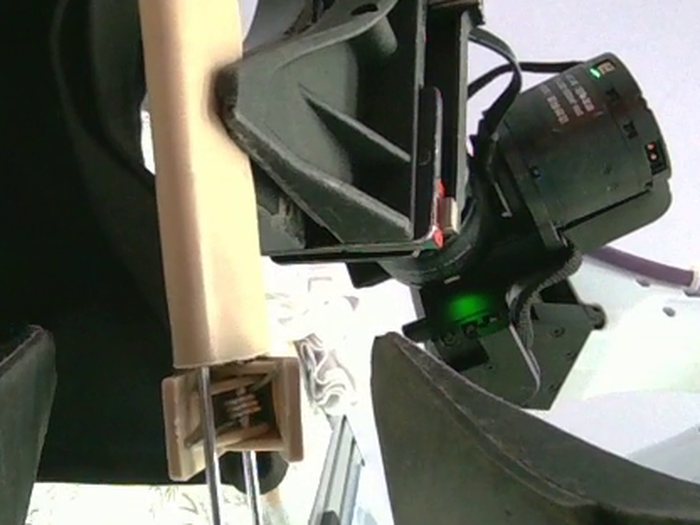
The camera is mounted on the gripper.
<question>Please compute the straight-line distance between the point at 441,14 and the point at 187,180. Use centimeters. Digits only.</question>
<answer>13.7</answer>
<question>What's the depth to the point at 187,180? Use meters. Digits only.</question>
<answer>0.146</answer>
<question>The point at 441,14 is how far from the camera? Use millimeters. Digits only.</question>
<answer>248</answer>
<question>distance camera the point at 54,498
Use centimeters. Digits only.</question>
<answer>29.5</answer>
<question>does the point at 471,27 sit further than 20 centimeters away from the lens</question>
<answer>Yes</answer>
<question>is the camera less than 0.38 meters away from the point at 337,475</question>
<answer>No</answer>
